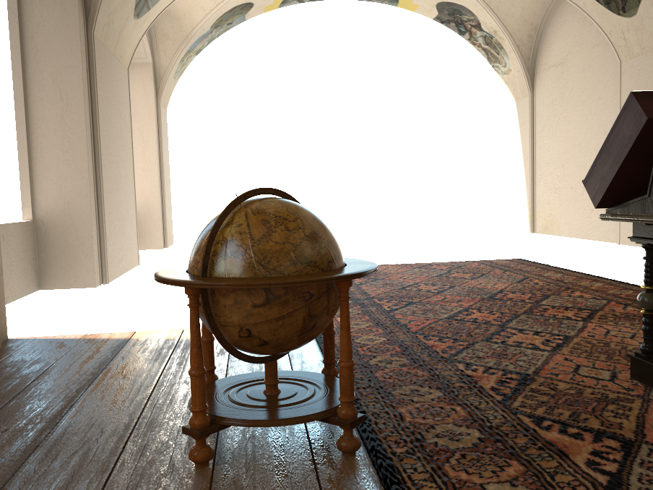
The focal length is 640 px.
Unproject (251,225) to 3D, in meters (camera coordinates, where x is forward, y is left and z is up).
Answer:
(3.36, 0.40, 0.10)

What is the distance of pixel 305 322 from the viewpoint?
11.2 feet

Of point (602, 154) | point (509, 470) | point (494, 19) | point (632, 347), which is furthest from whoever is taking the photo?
point (494, 19)

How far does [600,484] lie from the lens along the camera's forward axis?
2.95 metres

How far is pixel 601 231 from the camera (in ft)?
52.8

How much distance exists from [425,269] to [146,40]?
10.5 m

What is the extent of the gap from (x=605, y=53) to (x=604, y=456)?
14594 mm

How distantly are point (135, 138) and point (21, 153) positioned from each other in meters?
8.03

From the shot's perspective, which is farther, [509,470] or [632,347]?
[632,347]

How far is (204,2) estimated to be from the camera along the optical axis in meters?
17.0

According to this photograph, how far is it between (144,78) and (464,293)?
12710mm

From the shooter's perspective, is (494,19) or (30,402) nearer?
(30,402)

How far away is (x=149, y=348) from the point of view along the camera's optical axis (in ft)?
19.7

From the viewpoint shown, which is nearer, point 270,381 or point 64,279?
point 270,381

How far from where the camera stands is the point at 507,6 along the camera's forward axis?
18.1 meters

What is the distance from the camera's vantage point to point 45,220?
33.6ft

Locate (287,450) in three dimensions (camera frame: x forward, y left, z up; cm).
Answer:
(349, 21, -113)

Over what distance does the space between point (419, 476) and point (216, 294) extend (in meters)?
1.35

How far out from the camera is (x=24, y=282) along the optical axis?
966 centimetres

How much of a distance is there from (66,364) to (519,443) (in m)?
3.87

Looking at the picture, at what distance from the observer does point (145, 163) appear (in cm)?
1799

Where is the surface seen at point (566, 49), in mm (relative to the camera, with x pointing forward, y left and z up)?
(17485, -6473, 5268)

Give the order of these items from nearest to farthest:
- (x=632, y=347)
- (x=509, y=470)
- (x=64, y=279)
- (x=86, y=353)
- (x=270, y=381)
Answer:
(x=509, y=470), (x=270, y=381), (x=632, y=347), (x=86, y=353), (x=64, y=279)
